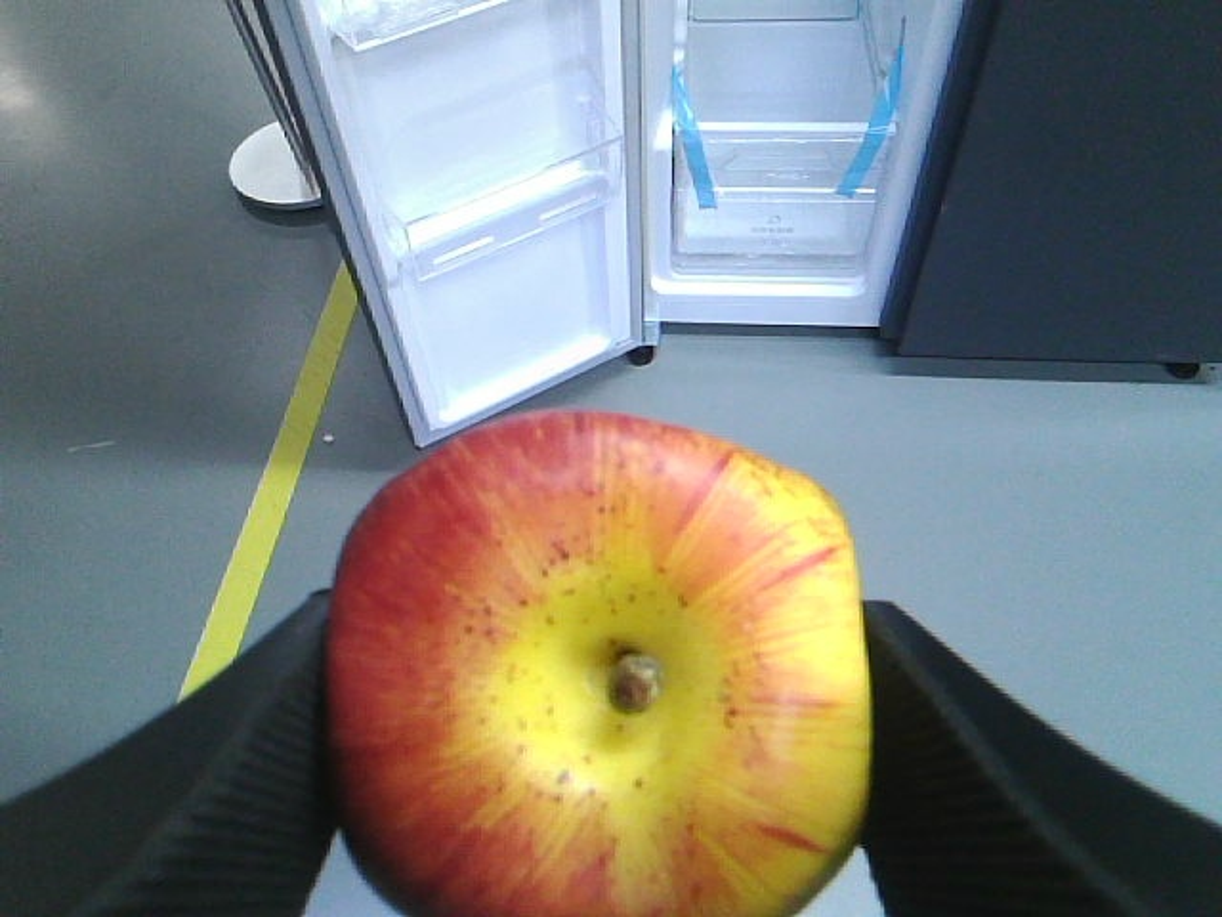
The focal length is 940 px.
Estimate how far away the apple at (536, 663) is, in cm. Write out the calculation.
True span ≈ 5.6 cm
Edges: (327, 663), (865, 663)
Span in pixels = 865 - 327 = 538 px
Distance = focal length * true span / span in pixels = 940 * 5.6 / 538 = 9.8 cm
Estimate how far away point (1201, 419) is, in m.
1.366
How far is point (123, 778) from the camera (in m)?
0.079
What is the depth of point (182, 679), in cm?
120.4
